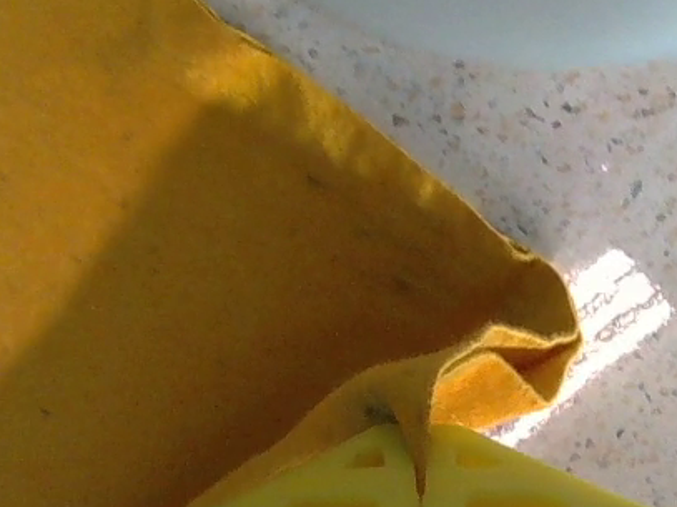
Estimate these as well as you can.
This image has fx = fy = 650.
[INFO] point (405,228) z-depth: 15.8 cm.
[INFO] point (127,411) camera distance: 19.1 cm.
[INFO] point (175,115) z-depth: 15.5 cm.
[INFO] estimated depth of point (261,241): 16.5 cm.
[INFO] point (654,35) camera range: 13.7 cm.
